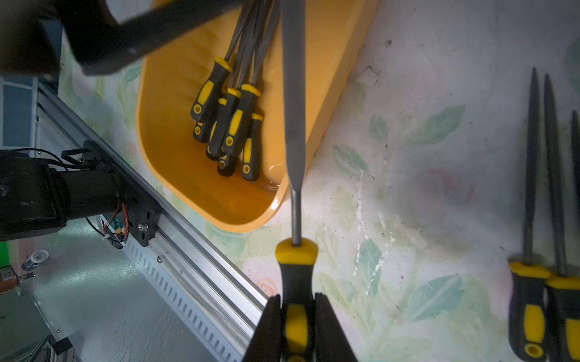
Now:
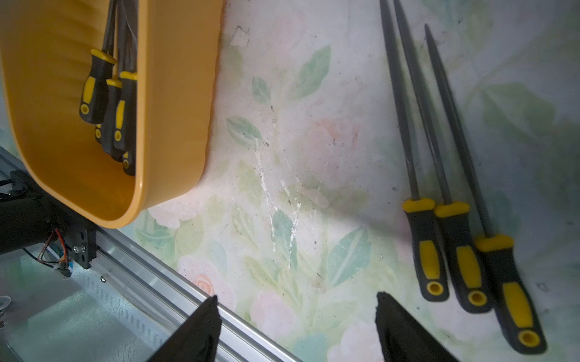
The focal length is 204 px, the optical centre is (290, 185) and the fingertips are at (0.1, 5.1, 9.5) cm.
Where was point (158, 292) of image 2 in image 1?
[215, 284]
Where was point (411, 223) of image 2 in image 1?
[517, 285]
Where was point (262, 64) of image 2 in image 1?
[387, 106]
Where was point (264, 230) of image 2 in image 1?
[348, 254]
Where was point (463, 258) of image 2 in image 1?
[572, 330]
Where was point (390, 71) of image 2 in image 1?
[527, 143]
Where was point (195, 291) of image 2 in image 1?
[256, 292]
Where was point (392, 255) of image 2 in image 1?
[483, 307]
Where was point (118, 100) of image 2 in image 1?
[235, 109]
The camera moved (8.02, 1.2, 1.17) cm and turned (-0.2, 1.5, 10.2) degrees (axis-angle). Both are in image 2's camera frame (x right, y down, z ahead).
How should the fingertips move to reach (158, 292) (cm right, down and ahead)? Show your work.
Same point in image 1: (215, 284)
Lens distortion: small
Corrected for the turn = (215, 284) rotated by (0.2, -1.5, -10.2) degrees = (228, 296)
Disparity in x = 228 − 158 = 70 px
Pixels from centre = 228 − 290 = -62 px
Depth = (focal length × move right − pixels from centre × move ahead) ÷ disparity = (204 × 8.02 − (-62) × 1.17) ÷ 70 = (1636.08 − (-72.54)) ÷ 70 = 1708.62 ÷ 70 = 24.4 cm
Right of the camera ≈ -15.8 cm
Down from the camera ≈ 12.0 cm
From the fingertips = (right, down, depth) − fingertips = (-15.8, 12.0, 24.4) − (0.1, 5.1, 9.5) = (-15.9, 6.9, 14.9) cm
Between the fingers? no
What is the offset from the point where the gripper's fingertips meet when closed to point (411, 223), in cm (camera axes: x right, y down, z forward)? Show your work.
Same point in image 1: (517, 285)
Lens distortion: small
Corrected for the turn = (517, 285) rotated by (0.2, -1.5, -10.2) degrees = (519, 241)
Disparity in x = 519 − 411 = 108 px
Pixels from centre = 519 − 290 = 229 px
Depth = (focal length × move right − pixels from centre × move ahead) ÷ disparity = (204 × 8.02 − 229 × 1.17) ÷ 108 = (1636.08 − 267.93) ÷ 108 = 1368.15 ÷ 108 = 12.7 cm
Right of the camera = (x − centre x) × depth ÷ focal length = (411 − 290) × 12.7 ÷ 204 = 7.5 cm
Down from the camera = (y − centre y) × depth ÷ focal length = (223 − 185) × 12.7 ÷ 204 = 2.4 cm
From the fingertips = (right, down, depth) − fingertips = (7.5, 2.4, 12.7) − (0.1, 5.1, 9.5) = (7.4, -2.7, 3.2) cm
Between the fingers? no
